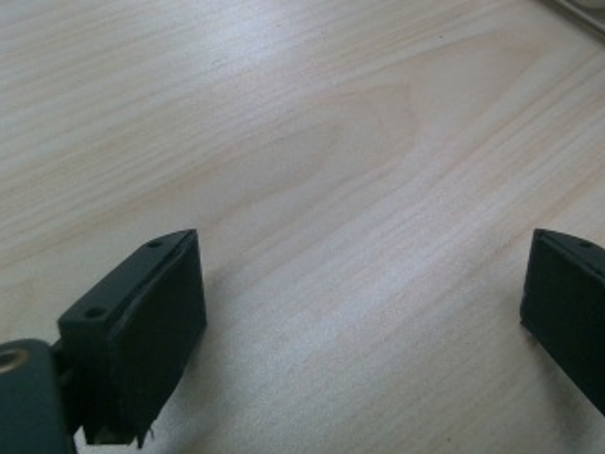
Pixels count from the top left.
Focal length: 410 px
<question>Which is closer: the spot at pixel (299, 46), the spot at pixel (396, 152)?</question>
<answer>The spot at pixel (396, 152), it seems.</answer>
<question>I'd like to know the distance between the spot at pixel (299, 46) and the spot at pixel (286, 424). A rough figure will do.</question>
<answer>Approximately 13cm.</answer>
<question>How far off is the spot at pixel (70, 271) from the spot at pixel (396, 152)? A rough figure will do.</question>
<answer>The distance is about 10cm.</answer>
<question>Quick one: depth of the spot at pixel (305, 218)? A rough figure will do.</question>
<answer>12cm, roughly.</answer>
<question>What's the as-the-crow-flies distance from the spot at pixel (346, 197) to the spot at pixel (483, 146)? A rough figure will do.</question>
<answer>Somewhere around 5cm.</answer>
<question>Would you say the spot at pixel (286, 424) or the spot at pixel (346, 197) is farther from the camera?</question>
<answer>The farther one is the spot at pixel (346, 197).</answer>
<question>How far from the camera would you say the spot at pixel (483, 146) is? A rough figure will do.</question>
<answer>Its depth is about 13cm.</answer>
